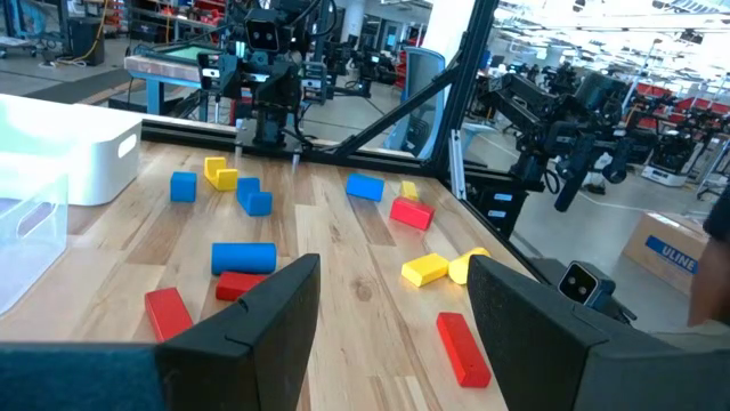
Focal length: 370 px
The fingertips would draw level with the yellow block near column 427, row 268 after a forward move of 29.0 centimeters.
Expressed in the hand's own frame, the displacement to the red block near column 472, row 371 is 7.7 centimeters to the right, 17.6 centimeters down and 14.5 centimeters forward.
The side-to-side move that centers the gripper on the yellow block near column 427, row 268 is 5.9 centimeters to the right.
